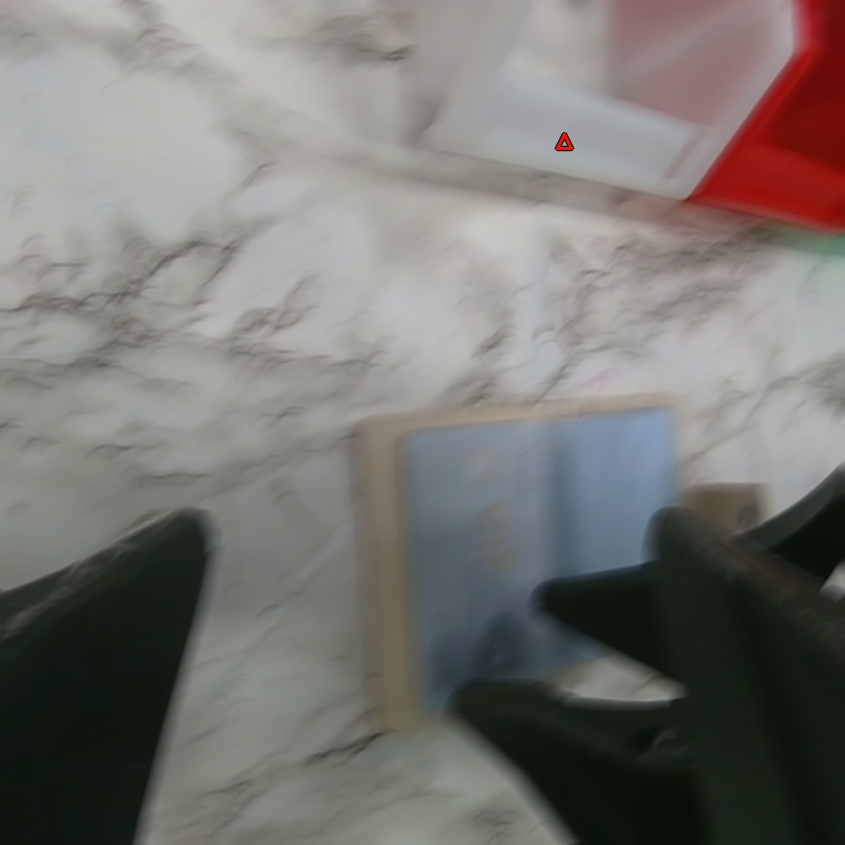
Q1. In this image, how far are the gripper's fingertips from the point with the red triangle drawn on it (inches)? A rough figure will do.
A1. 6 in

